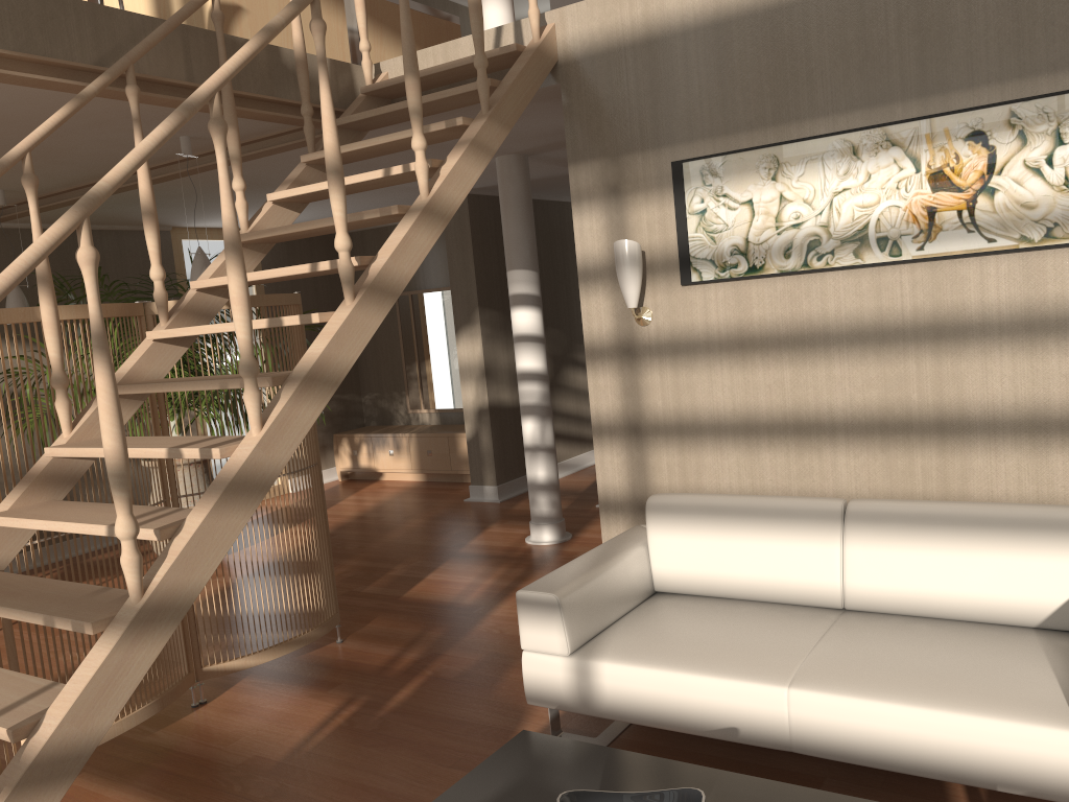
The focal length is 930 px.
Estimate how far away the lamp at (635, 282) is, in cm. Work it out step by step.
Edges: (627, 239), (640, 325)
Actual size ~ 35.6 cm
Size in the image = sqrt((640 - 627)**2 + (325 - 239)**2) = 87 px
Depth = focal length * actual size / size in the image = 930 * 35.6 / 87 = 380.6 cm
